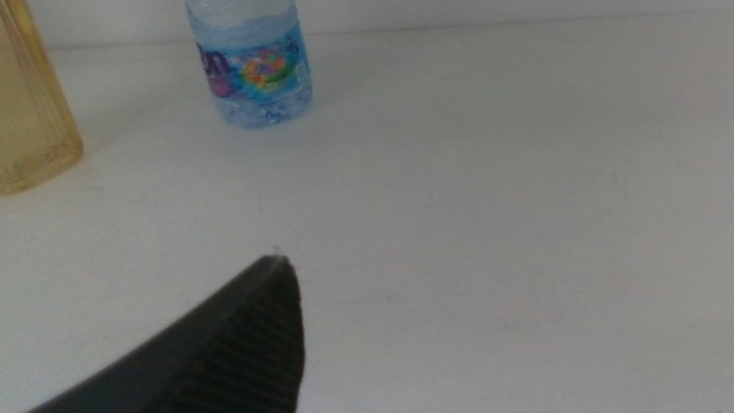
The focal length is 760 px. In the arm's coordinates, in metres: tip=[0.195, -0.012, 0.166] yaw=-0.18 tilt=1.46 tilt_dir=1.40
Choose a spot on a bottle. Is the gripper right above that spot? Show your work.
Bottle: pixel (241, 2)
Where the gripper would land: below the picture
Gap right in the picture: about -0.167 m
Gap up in the picture: about 0.363 m
Picture right, in the arm's axes = (cos(yaw), sin(yaw)) = (cos(-0.18), sin(-0.18)) = (0.984, -0.179)
Picture up, in the arm's axes = (-sin(yaw), cos(yaw)) = (0.179, 0.984)
Move = gap right * picture right + gap up * picture up = -0.167 * (0.984, -0.179) + 0.363 * (0.179, 0.984) = (-0.099, 0.387) m
Goal = tip + move = (0.195, -0.012) + (-0.099, 0.387) = (0.096, 0.375) m
Distance to move = sqrt((-0.099)^2 + 0.387^2) = 0.399 m
Lined up (within 0.02 m)? 0.399 >= 0.02, so no
